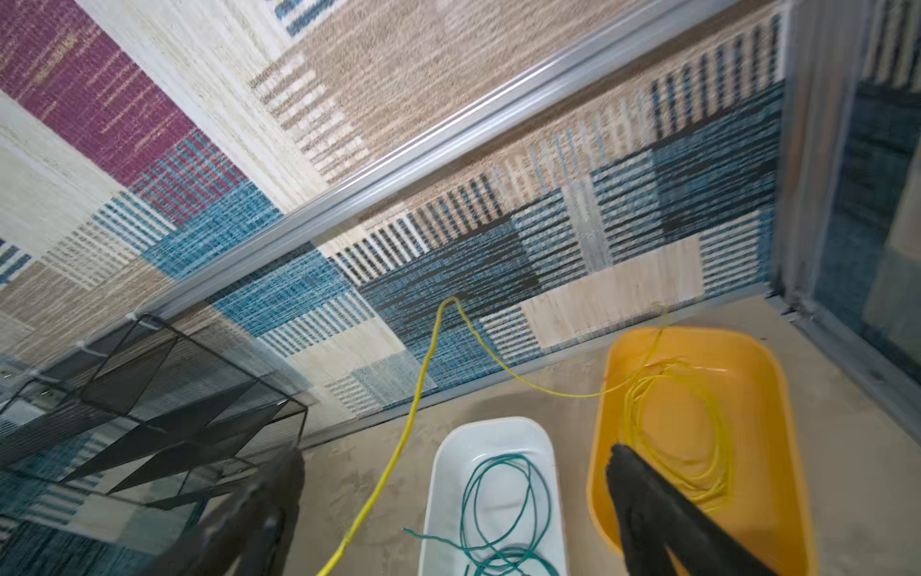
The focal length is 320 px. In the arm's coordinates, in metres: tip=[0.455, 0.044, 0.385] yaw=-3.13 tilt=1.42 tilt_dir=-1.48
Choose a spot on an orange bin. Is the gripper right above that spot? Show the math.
Orange bin: pixel (762, 512)
Where the gripper would land: below the picture
Gap right in the picture ~ 0.144 m
Gap up in the picture ~ 0.078 m
Picture right, in the arm's axes = (cos(yaw), sin(yaw)) = (cos(-3.13), sin(-3.13)) = (-1.000, -0.012)
Picture up, in the arm's axes = (-sin(yaw), cos(yaw)) = (0.012, -1.000)
Move = gap right * picture right + gap up * picture up = 0.144 * (-1.000, -0.012) + 0.078 * (0.012, -1.000) = (-0.143, -0.080) m
Goal = tip + move = (0.455, 0.044) + (-0.143, -0.080) = (0.312, -0.036) m
Length of the move = sqrt((-0.143)**2 + (-0.080)**2) = 0.164 m
Lined up (within 0.02 m)? 0.164 >= 0.02, so no
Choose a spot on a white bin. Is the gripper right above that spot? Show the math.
White bin: pixel (487, 438)
Where the gripper would land: below the picture
Gap right in the picture ~ -0.116 m
Gap up in the picture ~ 0.201 m
Picture right, in the arm's axes = (cos(yaw), sin(yaw)) = (cos(-3.13), sin(-3.13)) = (-1.000, -0.012)
Picture up, in the arm's axes = (-sin(yaw), cos(yaw)) = (0.012, -1.000)
Move = gap right * picture right + gap up * picture up = -0.116 * (-1.000, -0.012) + 0.201 * (0.012, -1.000) = (0.118, -0.200) m
Goal = tip + move = (0.455, 0.044) + (0.118, -0.200) = (0.573, -0.156) m
Length of the move = sqrt(0.118**2 + (-0.200)**2) = 0.232 m
Lined up (within 0.02 m)? 0.232 >= 0.02, so no
